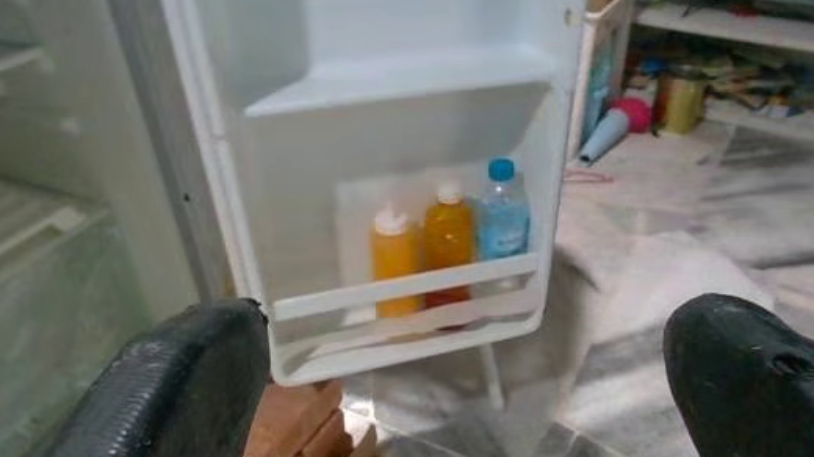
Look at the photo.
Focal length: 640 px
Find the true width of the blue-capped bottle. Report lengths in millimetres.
57
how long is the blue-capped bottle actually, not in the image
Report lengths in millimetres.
118
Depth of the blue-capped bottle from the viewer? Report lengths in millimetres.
732
